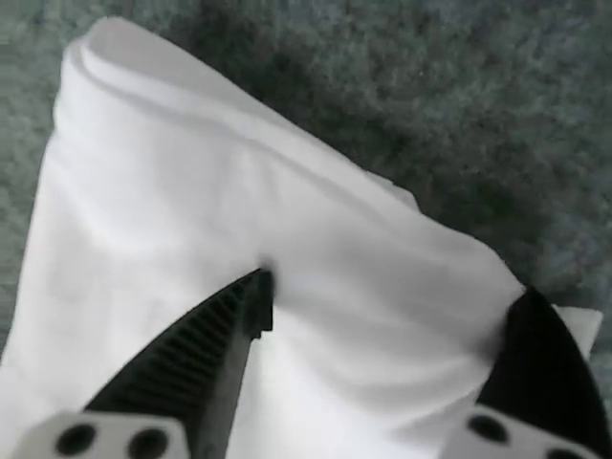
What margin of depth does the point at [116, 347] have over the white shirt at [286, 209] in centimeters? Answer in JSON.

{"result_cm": 3.2}

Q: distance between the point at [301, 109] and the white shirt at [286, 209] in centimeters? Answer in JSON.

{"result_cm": 2.5}

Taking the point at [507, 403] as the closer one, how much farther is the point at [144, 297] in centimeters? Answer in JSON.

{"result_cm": 4.9}

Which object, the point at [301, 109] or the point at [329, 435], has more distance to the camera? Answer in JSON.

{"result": "point at [329, 435]"}

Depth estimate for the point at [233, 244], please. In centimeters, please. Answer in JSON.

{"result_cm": 11.5}

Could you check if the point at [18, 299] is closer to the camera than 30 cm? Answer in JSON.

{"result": true}

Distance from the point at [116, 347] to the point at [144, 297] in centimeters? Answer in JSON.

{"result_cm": 2.5}

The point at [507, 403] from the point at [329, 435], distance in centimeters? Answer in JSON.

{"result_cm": 6.2}

